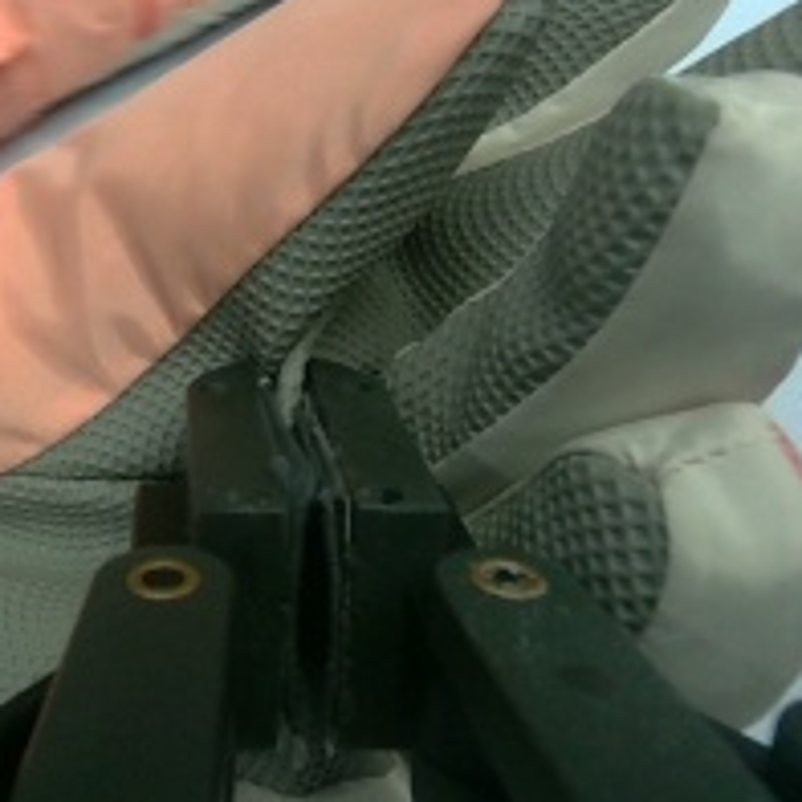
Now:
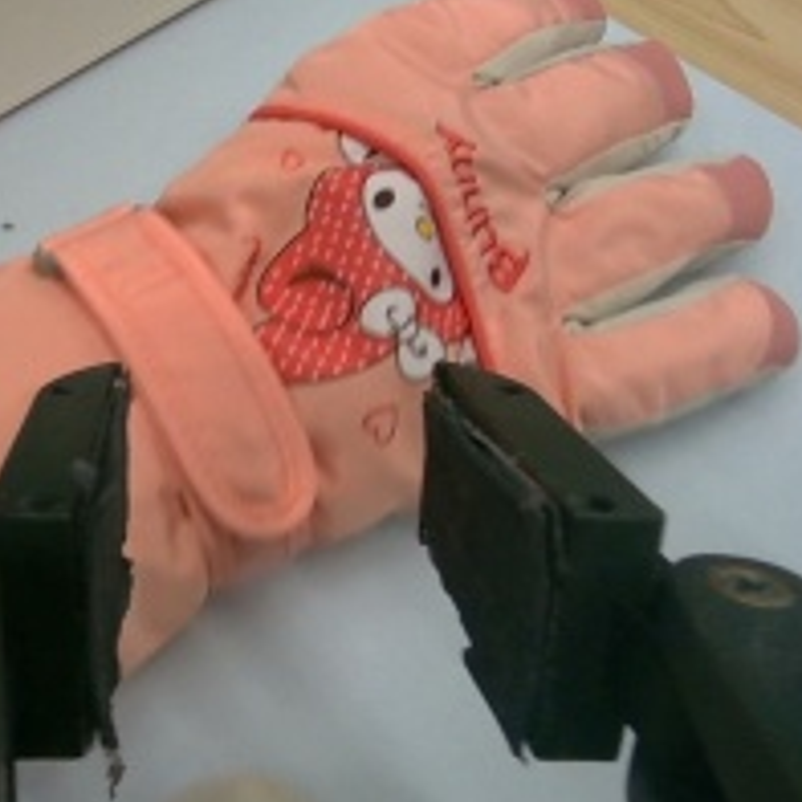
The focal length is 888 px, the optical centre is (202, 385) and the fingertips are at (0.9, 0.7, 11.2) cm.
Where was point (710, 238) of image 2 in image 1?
out of view
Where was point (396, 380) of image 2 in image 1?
out of view
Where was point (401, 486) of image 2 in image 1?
[94, 40]
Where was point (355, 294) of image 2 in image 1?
out of view
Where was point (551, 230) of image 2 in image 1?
out of view
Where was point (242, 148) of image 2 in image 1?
out of view
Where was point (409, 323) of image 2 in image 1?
out of view
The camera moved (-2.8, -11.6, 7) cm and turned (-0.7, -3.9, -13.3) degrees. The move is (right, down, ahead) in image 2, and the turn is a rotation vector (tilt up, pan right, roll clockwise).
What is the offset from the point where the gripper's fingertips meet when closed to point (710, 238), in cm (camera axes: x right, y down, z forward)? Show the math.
In image 1: out of view, so can't triangulate
Depth ≈ 19.2 cm
Right of the camera = (x - centre x) × depth / focal length = (710 - 202) × 19.2 / 888 = 11.0 cm
Down from the camera = (y - centre y) × depth / focal length = (238 - 385) × 19.2 / 888 = -3.2 cm
Offset = (right, down, depth) - fingertips = (11.0, -3.2, 19.2) - (0.9, 0.7, 11.2) = (10.1, -3.9, 8.0) cm
Would the fingertips close on that exact spot? no
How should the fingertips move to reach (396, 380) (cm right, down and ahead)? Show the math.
In image 1: out of view, so can't triangulate
Depth ≈ 15.7 cm
Right of the camera = (x - centre x) × depth / focal length = (396 - 202) × 15.7 / 888 = 3.4 cm
Down from the camera = (y - centre y) × depth / focal length = (380 - 385) × 15.7 / 888 = -0.1 cm
Offset = (right, down, depth) - fingertips = (3.4, -0.1, 15.7) - (0.9, 0.7, 11.2) = (2.5, -0.8, 4.5) cm
Would the fingertips close on that exact spot? no
